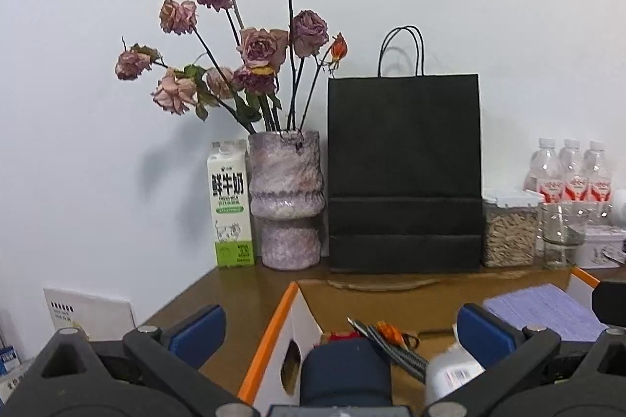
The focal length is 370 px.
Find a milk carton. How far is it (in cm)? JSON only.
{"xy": [227, 169], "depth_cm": 63.6}
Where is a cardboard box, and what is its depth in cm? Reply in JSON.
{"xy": [311, 309], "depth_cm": 39.4}
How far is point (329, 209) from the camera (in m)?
0.612
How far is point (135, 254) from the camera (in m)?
0.816
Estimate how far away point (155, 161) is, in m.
0.760
